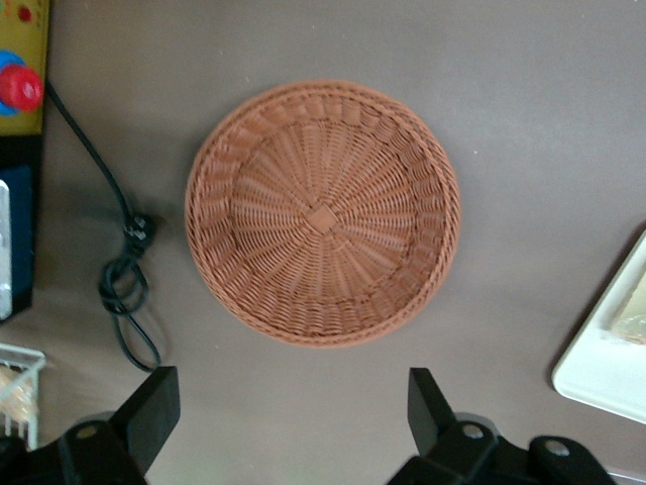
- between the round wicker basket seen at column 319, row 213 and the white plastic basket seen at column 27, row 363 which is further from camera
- The white plastic basket
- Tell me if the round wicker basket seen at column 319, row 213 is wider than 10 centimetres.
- Yes
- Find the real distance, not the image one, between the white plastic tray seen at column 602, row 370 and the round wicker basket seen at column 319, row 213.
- 43.3 centimetres
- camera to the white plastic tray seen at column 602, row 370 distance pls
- 52.1 centimetres
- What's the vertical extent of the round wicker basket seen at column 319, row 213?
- 5.9 centimetres
